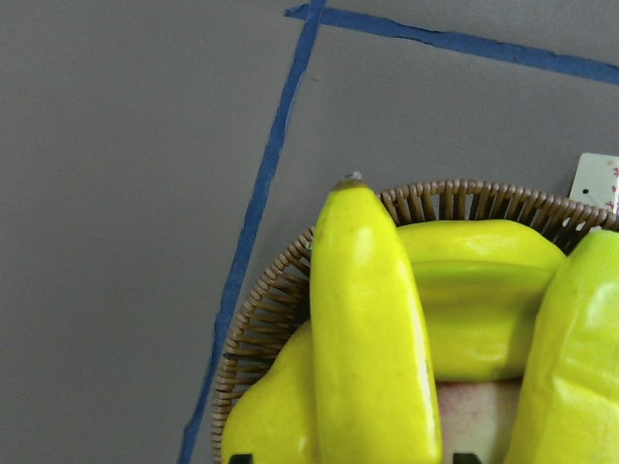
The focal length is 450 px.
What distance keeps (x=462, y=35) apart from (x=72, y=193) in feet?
0.835

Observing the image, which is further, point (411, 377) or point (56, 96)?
point (56, 96)

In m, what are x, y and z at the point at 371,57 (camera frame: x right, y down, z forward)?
(0.035, -0.099, 0.256)

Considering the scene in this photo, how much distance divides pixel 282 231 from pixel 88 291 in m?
0.131

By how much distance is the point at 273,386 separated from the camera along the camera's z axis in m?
0.193

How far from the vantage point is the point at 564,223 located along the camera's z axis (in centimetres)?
19.8

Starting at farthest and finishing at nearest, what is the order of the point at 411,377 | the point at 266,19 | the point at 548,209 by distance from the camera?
the point at 266,19 → the point at 548,209 → the point at 411,377

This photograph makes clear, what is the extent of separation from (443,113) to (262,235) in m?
0.123

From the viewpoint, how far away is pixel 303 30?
0.263 metres

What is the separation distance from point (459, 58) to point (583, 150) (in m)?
0.082

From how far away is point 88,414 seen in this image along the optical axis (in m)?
0.280

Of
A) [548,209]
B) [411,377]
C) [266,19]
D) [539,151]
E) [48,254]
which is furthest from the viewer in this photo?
[48,254]

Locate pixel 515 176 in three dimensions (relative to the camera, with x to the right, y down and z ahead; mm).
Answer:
(110, -29, 241)

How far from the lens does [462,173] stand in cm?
24.6

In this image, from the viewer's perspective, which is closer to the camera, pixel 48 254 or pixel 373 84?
pixel 373 84

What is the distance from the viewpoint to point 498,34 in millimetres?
245

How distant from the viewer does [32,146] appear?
291mm

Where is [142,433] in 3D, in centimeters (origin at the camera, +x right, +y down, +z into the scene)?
(-10.3, 12.4, 27.4)

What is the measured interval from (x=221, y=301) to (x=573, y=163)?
0.688 ft

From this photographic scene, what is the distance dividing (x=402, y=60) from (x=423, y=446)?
19.9 cm

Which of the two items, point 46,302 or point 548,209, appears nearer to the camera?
point 548,209

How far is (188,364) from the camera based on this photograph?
27.0 centimetres

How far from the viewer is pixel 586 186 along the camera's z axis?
0.755 ft
